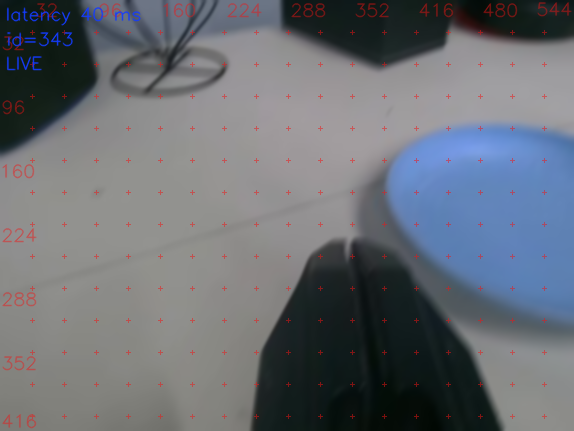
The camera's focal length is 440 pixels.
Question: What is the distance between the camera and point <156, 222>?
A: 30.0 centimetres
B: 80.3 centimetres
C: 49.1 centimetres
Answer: A: 30.0 centimetres

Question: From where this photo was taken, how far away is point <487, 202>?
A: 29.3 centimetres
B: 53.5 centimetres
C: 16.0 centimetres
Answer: A: 29.3 centimetres

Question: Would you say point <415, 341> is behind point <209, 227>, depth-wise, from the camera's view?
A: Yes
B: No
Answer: B: No

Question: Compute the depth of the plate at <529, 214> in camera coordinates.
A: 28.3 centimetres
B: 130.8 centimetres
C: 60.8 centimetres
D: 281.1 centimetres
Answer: A: 28.3 centimetres

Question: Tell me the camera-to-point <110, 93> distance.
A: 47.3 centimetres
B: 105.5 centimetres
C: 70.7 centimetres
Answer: A: 47.3 centimetres

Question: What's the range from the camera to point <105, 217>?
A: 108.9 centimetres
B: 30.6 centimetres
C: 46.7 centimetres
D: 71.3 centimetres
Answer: B: 30.6 centimetres

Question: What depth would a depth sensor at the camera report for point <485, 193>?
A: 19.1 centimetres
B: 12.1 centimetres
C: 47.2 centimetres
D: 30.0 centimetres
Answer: D: 30.0 centimetres

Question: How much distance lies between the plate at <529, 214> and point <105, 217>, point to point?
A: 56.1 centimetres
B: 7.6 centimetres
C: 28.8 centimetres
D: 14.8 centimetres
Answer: C: 28.8 centimetres

